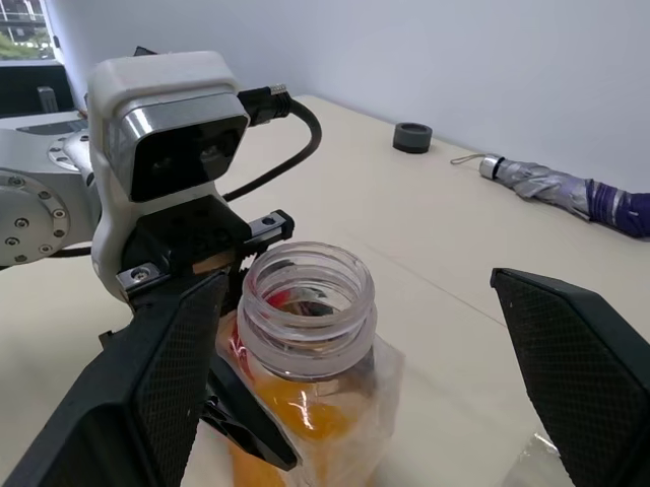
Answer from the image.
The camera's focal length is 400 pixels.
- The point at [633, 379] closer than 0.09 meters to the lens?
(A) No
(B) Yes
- B
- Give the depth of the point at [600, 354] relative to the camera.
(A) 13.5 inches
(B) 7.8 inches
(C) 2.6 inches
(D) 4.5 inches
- C
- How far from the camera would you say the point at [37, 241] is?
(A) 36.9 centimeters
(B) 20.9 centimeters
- B
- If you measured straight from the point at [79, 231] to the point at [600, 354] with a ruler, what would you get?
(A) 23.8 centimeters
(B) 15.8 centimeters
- A
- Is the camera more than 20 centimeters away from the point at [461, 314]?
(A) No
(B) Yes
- B
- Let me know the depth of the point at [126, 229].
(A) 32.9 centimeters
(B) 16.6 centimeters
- B
